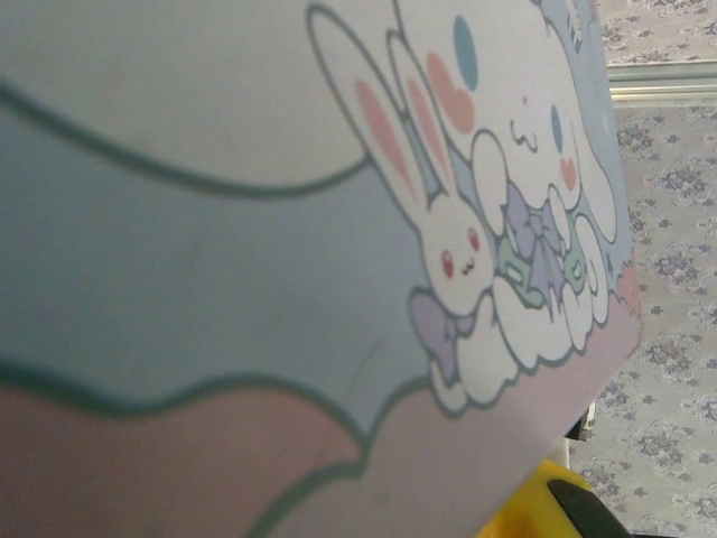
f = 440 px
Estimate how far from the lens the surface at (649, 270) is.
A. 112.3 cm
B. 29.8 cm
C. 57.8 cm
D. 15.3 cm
C.
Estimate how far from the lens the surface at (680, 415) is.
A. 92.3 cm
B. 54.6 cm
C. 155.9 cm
B.
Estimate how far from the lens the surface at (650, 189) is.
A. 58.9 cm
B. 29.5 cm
A.
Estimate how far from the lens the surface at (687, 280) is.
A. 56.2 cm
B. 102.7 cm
A.
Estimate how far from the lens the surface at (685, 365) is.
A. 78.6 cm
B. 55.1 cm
B.
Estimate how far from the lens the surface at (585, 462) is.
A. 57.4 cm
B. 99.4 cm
A.
